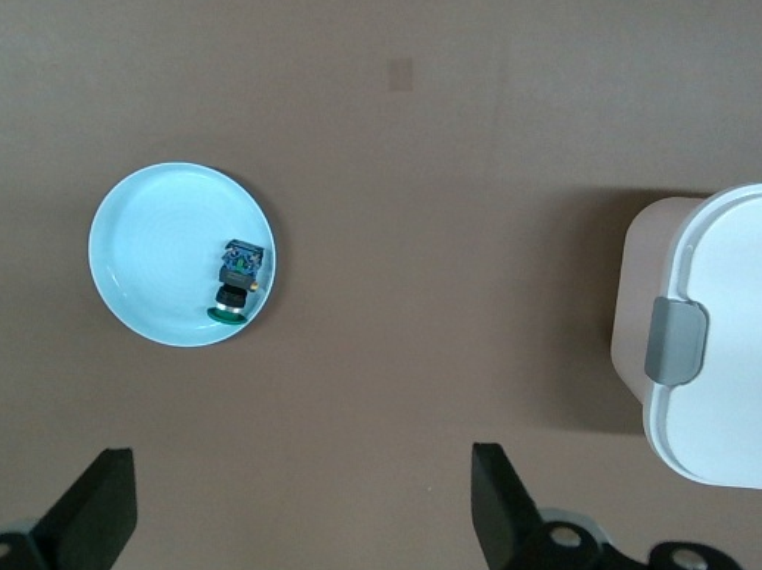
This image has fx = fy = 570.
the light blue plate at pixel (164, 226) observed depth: 22 inches
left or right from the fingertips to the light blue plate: Left
